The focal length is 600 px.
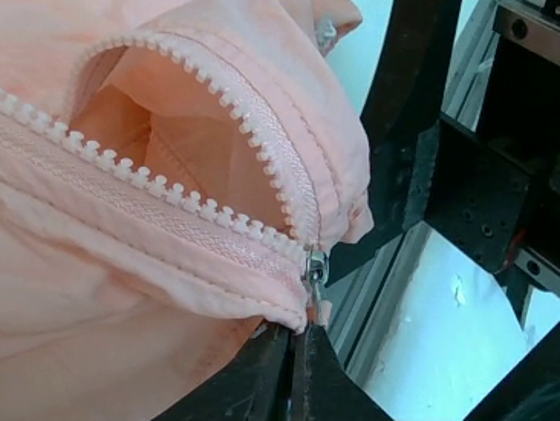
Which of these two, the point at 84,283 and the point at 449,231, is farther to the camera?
the point at 449,231

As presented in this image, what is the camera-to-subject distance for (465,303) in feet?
1.21

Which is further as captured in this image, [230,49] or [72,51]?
[72,51]

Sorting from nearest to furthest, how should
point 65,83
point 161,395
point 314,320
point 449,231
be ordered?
point 314,320
point 161,395
point 65,83
point 449,231

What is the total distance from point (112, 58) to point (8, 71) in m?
0.06

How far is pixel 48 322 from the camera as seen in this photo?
15.3cm

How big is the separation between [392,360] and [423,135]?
0.451 feet

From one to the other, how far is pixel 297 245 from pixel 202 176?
0.05m

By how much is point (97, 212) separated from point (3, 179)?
2.1 centimetres

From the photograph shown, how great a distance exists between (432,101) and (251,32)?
85 mm

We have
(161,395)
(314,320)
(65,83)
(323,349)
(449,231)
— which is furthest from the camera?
(449,231)

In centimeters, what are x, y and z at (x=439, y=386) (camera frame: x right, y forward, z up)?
(9.0, 32.6, -9.9)

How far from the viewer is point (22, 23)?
0.21m

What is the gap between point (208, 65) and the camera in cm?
13.5

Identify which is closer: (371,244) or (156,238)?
(156,238)

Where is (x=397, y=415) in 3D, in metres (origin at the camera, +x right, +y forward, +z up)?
(0.059, 0.294, -0.104)

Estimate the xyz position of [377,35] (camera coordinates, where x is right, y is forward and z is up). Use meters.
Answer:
(0.062, 0.390, 0.110)

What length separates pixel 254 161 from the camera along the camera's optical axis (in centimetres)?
14.7

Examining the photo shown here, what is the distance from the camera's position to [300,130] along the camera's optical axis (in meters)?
0.14

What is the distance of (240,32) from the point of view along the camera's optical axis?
143 millimetres

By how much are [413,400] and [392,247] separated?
88mm

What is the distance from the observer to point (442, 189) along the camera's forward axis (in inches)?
9.18

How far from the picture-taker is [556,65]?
186 millimetres
